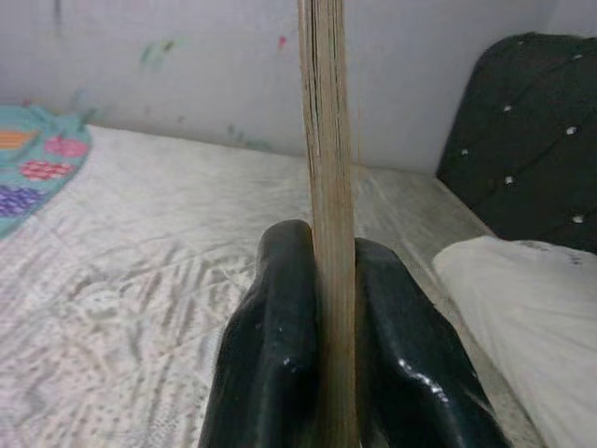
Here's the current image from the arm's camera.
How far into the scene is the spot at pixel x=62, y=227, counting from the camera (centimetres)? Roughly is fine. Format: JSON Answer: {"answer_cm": 79}
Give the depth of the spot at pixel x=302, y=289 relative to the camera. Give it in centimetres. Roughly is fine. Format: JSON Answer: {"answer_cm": 7}
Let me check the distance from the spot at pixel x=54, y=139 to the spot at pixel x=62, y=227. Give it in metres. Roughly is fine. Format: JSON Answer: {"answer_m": 0.49}
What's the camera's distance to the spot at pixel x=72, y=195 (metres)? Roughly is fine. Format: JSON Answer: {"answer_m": 0.91}
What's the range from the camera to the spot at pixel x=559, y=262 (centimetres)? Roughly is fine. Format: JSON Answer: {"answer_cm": 74}
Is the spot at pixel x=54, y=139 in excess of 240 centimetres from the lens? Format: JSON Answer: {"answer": false}
